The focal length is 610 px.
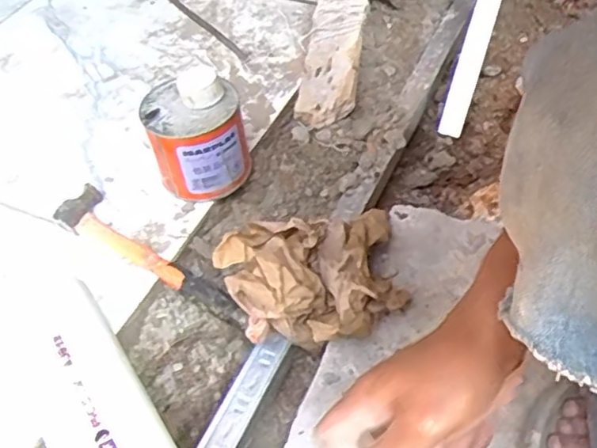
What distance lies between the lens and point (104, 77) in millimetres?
812

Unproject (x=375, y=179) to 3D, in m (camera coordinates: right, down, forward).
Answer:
(0.086, -0.050, 0.683)

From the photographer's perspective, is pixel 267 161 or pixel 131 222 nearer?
pixel 131 222

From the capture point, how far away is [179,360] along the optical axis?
0.605 m

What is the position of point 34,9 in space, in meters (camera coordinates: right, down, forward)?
(-0.406, -0.330, 0.942)

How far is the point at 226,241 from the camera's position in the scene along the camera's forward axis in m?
0.506

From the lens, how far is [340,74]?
735 millimetres

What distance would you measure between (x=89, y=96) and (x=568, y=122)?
0.703 metres

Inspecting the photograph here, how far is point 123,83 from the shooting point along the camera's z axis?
80.1 centimetres

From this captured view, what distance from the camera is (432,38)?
0.831 m

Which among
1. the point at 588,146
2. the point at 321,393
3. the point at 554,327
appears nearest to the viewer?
the point at 588,146

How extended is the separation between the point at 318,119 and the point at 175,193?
19.5cm

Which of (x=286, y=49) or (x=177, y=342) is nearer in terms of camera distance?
(x=177, y=342)

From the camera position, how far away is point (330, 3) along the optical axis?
0.792m

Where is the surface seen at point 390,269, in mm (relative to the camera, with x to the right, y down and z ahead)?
(91, 45, 602)

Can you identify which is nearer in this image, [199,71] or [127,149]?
[199,71]

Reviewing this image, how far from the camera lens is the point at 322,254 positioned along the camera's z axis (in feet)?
1.790

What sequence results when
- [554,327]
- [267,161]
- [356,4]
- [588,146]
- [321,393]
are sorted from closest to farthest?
[588,146], [554,327], [321,393], [267,161], [356,4]

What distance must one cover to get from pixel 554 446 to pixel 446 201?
1.131 ft

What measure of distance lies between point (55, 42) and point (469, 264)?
2.166 ft

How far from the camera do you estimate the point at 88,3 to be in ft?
3.128

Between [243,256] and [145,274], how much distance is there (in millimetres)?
136

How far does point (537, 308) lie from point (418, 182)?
0.542m
